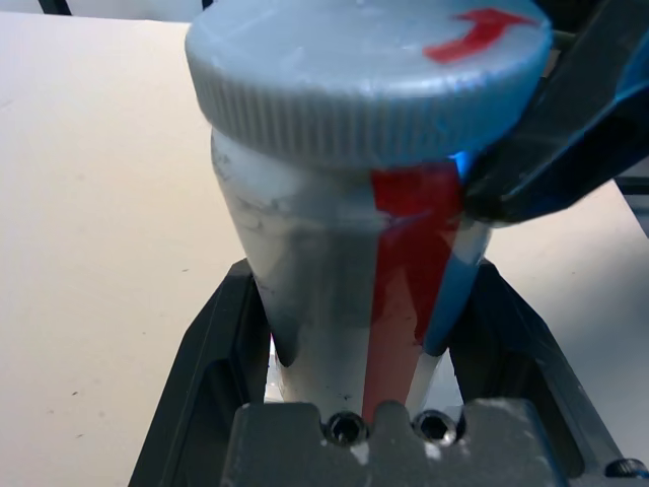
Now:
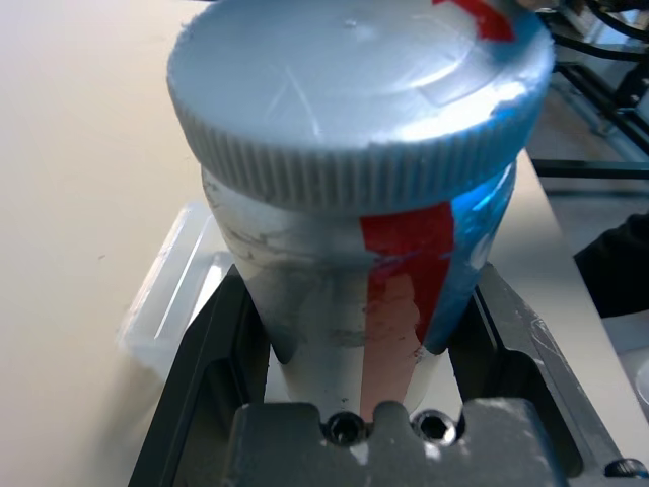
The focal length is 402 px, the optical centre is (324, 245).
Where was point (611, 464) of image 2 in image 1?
on the gripper
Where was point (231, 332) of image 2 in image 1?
on the gripper
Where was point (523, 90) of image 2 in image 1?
moved
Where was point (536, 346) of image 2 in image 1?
on the gripper
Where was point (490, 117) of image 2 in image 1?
moved
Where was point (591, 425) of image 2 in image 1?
on the gripper
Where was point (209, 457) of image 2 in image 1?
on the gripper
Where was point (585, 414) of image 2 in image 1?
on the gripper
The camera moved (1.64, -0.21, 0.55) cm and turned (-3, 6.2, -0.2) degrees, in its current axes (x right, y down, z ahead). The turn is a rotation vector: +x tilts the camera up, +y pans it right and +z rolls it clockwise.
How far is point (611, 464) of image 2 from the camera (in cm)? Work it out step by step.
Same point in image 1: it moves with the camera, so can't triangulate
Depth by eye ~ 6.0 cm
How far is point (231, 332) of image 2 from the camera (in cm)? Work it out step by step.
Same point in image 1: it moves with the camera, so can't triangulate
Depth by eye ~ 8.5 cm
